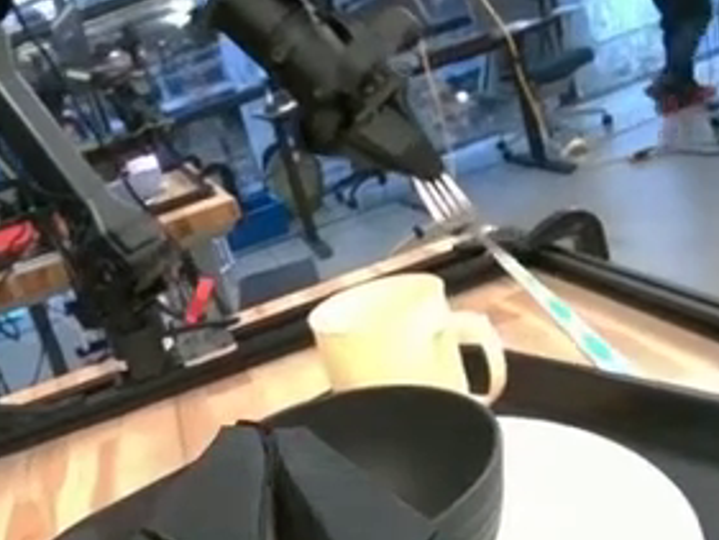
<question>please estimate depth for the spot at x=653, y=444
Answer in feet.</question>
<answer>1.5 feet or so.</answer>
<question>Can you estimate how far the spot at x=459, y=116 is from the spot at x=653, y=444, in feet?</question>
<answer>I get 14.4 feet.</answer>
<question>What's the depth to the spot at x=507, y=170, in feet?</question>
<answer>Roughly 15.6 feet from the viewpoint.</answer>
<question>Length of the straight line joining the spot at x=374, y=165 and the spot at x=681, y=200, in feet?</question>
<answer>10.2 feet</answer>
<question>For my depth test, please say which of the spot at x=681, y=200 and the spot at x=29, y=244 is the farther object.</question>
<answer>Looks like the spot at x=681, y=200.</answer>
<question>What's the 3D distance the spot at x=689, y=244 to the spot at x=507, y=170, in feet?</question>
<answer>It comes to 5.9 feet.</answer>
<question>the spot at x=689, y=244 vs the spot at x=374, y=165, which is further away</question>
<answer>the spot at x=689, y=244</answer>
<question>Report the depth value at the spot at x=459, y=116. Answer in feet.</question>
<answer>I'd estimate 15.6 feet.</answer>
